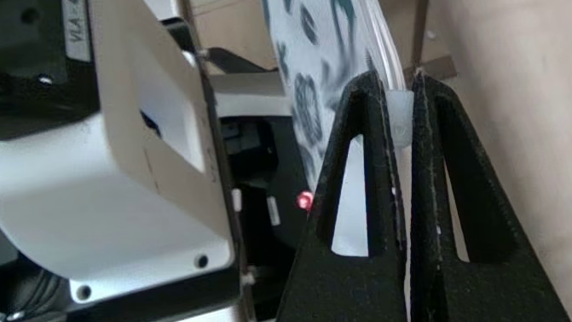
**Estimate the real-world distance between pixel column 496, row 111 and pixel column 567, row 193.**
approximately 58 mm

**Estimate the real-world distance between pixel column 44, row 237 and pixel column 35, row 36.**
approximately 135 mm

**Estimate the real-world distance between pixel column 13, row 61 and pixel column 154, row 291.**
approximately 279 mm

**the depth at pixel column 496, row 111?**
approximately 296 mm

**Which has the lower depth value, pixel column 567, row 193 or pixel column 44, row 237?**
pixel column 567, row 193

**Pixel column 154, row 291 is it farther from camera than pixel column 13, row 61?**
yes

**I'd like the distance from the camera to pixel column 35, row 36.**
approximately 254 mm

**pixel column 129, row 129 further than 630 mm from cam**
no

